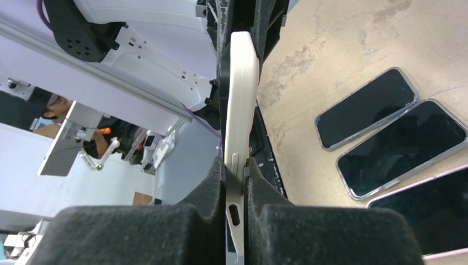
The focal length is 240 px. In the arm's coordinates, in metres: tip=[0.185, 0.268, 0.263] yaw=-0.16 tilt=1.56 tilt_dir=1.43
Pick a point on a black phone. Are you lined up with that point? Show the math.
Black phone: at (431, 202)
Where the gripper would land, going straight down: (399, 230)
Offset right in the picture ~ 0.041 m
Offset up in the picture ~ 0.021 m
Picture right, in the arm's axes = (cos(yaw), sin(yaw)) = (cos(-0.16), sin(-0.16)) = (0.987, -0.159)
Picture up, in the arm's axes = (-sin(yaw), cos(yaw)) = (0.159, 0.987)
Move = offset right * picture right + offset up * picture up = 0.041 * (0.987, -0.159) + 0.021 * (0.159, 0.987) = (0.044, 0.014) m
Goal = tip + move = (0.185, 0.268) + (0.044, 0.014) = (0.229, 0.282) m
Distance to move = sqrt(0.044**2 + 0.014**2) = 0.046 m
Lined up (within 0.02 m)? 0.046 >= 0.02, so no
